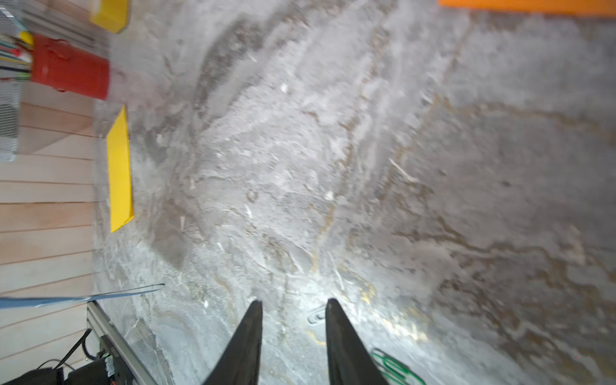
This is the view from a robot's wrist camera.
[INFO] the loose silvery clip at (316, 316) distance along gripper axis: 0.033 m.
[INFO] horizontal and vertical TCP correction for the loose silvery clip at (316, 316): Right 0.013 m / down 0.050 m.
